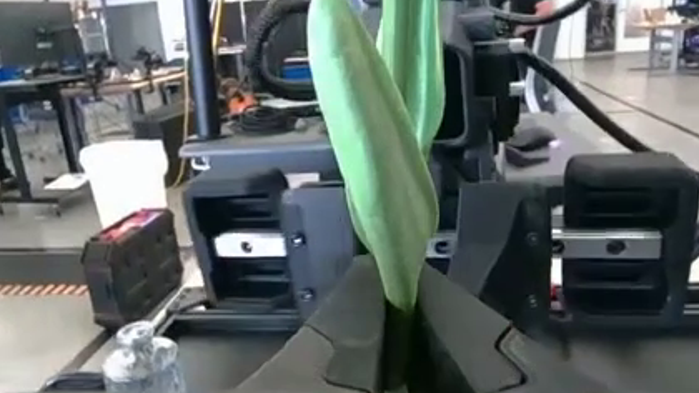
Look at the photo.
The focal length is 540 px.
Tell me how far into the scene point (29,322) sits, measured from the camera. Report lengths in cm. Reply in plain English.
Point (29,322) is at a depth of 246.8 centimetres.

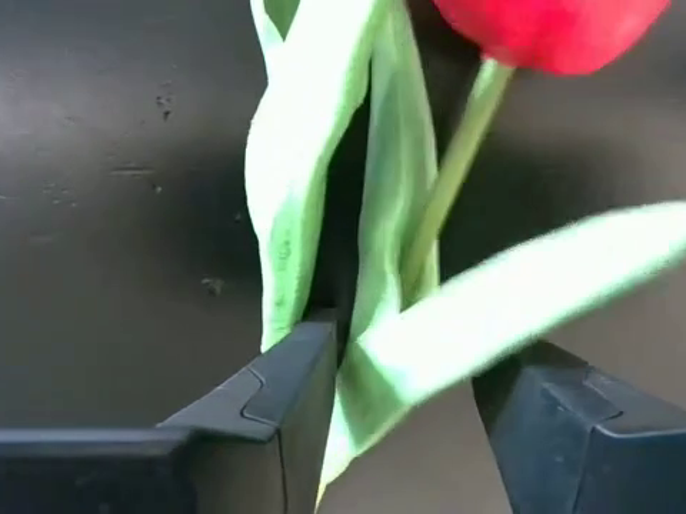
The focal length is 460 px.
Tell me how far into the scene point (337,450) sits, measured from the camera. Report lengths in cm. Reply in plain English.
Point (337,450) is at a depth of 10.1 centimetres.

